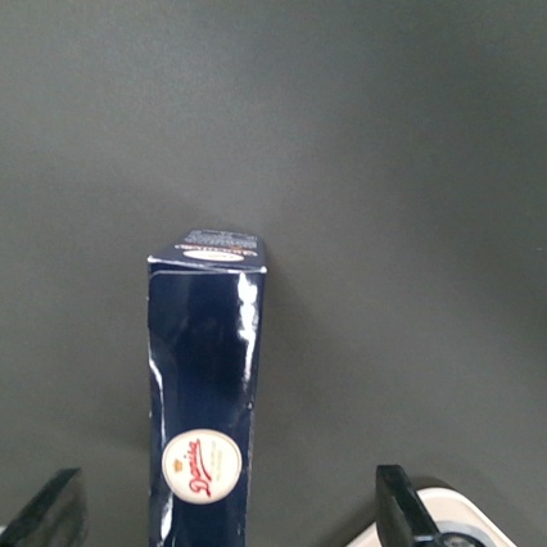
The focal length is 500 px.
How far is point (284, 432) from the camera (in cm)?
32.9
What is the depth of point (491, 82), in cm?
28.6
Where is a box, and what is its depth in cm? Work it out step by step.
Location: (208, 403)
Opposite edges: (151, 419), (254, 419)
Size in pixels = 254 - 151 = 103 px
Real size ~ 3.5 cm
Distance from the camera = focal length * real size / size in pixels = 500 * 3.5 / 103 = 17.0 cm
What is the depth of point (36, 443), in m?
0.324
